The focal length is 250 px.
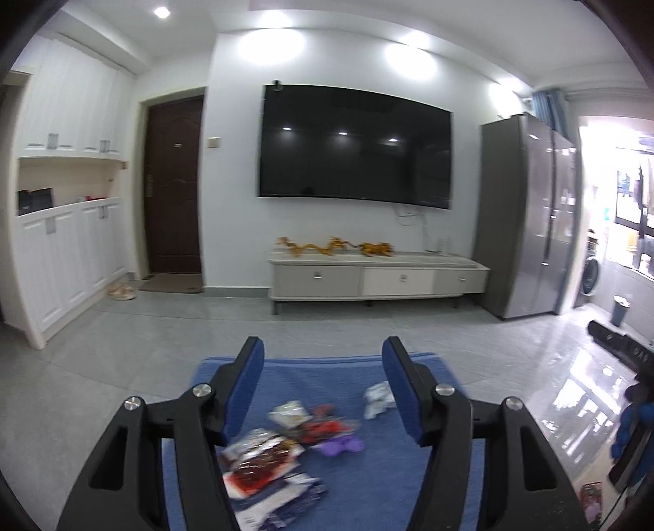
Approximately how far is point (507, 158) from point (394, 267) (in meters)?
1.40

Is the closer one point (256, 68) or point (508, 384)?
point (508, 384)

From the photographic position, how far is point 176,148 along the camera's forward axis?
2019 millimetres

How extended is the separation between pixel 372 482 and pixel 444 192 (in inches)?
82.04

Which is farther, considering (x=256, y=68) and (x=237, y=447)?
(x=256, y=68)

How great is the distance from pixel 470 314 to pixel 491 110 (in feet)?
6.68

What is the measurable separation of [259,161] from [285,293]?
0.96 m

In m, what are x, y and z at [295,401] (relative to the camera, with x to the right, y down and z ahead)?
(-0.056, 0.253, 0.458)

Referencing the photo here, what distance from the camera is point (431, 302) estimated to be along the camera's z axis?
6.894 ft

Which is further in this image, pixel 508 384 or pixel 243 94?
pixel 243 94

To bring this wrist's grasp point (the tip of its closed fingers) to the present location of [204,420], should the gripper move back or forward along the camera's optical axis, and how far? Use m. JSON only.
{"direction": "back", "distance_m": 0.066}

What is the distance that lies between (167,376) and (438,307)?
6.755 feet

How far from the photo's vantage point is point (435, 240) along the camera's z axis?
204.7 cm

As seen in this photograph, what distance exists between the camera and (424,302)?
2.09 metres

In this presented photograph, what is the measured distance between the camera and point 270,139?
61.76 inches

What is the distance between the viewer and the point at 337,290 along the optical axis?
5.828 ft

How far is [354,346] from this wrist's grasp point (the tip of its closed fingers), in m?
1.41

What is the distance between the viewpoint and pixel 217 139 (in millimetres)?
1580

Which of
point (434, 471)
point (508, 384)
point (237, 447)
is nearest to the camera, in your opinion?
point (434, 471)

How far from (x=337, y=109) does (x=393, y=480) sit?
6.550 ft

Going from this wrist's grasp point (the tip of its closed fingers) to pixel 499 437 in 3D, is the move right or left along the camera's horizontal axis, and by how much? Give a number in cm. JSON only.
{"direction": "right", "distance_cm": 5.9}

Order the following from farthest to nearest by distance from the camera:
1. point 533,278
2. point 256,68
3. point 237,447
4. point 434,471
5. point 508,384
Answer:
point 533,278 → point 256,68 → point 508,384 → point 237,447 → point 434,471

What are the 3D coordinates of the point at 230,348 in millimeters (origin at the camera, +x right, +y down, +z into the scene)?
(-546, 427, 1358)

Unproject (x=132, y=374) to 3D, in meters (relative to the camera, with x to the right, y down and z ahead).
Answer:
(-1.029, 0.532, 0.984)

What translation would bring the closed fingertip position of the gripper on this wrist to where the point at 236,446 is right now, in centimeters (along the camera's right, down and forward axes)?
(-13.8, 23.7, 18.5)

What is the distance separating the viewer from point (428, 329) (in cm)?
166.8

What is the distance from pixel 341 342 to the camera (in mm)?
1501
